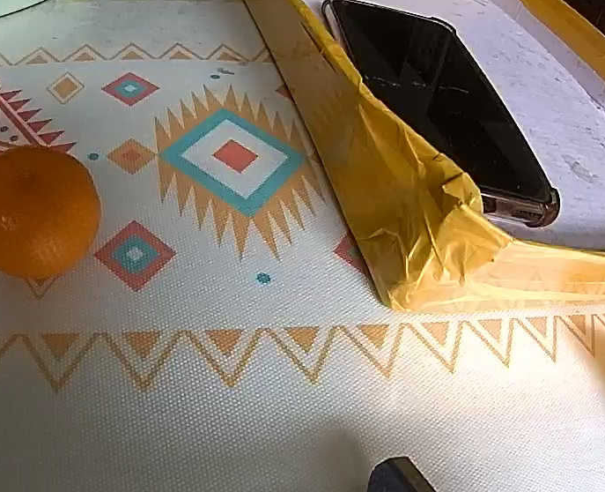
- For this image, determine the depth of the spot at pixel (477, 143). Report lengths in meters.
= 0.208
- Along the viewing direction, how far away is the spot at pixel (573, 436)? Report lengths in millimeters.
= 144
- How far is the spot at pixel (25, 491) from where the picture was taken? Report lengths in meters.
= 0.097
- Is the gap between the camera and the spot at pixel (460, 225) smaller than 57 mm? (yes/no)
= no
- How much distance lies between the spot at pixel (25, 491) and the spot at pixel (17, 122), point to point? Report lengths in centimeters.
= 13.9
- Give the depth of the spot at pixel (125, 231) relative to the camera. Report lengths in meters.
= 0.153
